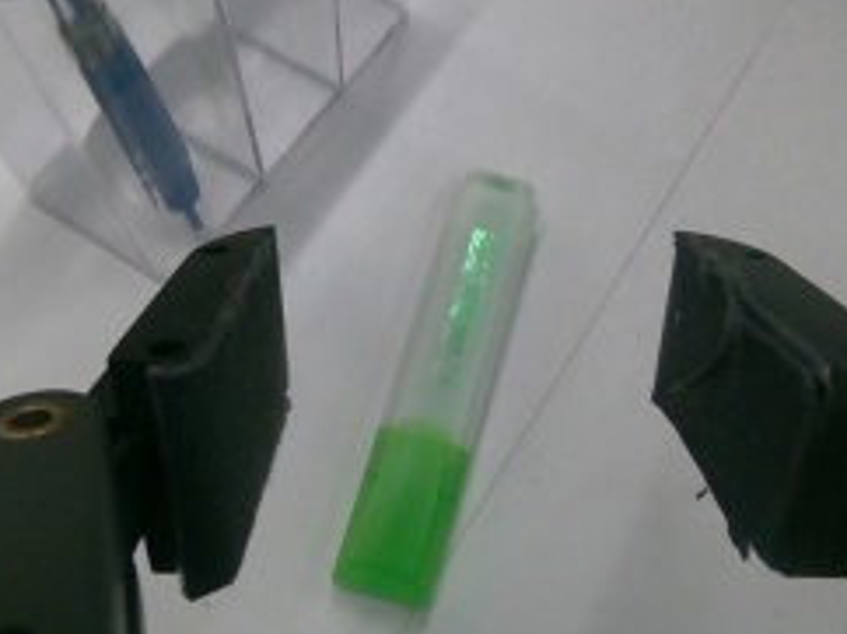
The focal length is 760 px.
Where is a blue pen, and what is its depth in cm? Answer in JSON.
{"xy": [110, 68], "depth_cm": 15.0}
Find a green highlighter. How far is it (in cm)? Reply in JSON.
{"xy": [390, 562], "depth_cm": 17.7}
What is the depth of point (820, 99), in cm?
24.9
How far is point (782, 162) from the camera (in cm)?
23.9
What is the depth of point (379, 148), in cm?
23.5
